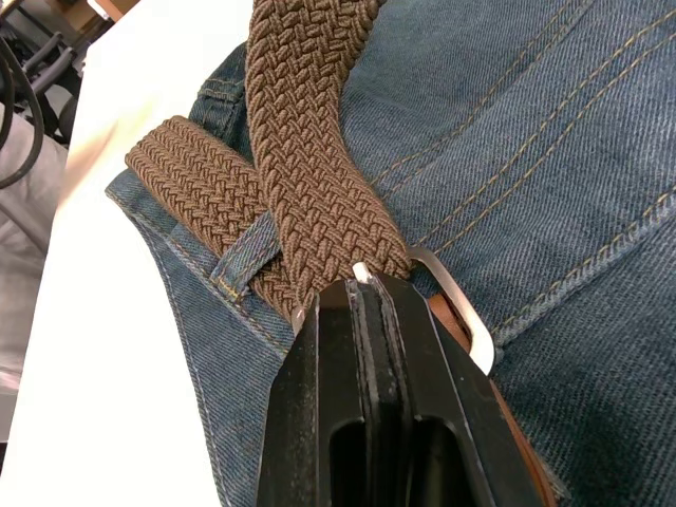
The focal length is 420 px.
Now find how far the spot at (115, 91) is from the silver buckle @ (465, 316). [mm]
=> 429
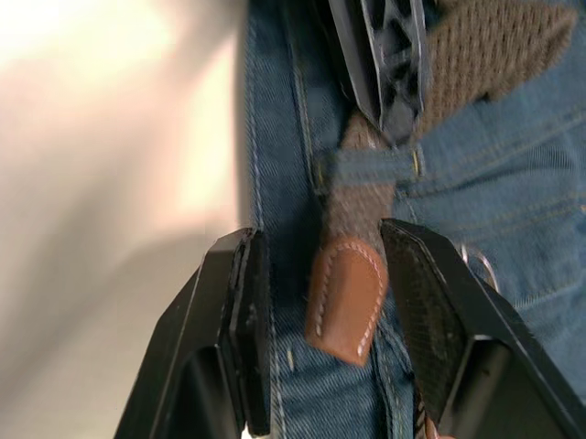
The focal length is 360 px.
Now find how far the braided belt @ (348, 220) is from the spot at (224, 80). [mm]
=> 64
